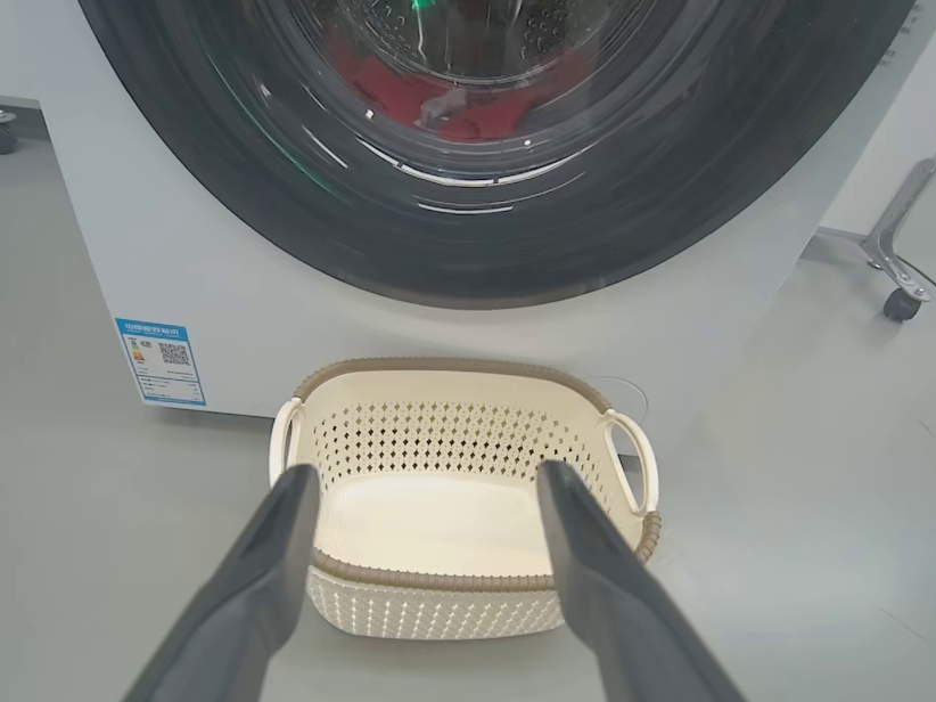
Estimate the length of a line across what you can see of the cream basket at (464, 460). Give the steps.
True size ≈ 20.2 cm
Endpoints: (464, 359), (464, 639)
Apparent size = 639 - 359 = 280 px
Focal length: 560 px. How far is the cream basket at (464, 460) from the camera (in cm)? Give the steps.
Distance = focal length × true size / apparent size = 560 × 20.2 / 280 = 40.4 cm
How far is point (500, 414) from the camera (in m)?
0.462
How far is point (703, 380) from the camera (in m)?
0.437
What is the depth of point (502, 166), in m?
0.341
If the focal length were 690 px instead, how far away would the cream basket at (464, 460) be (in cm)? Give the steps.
Distance = focal length × true size / apparent size = 690 × 20.2 / 280 = 49.8 cm
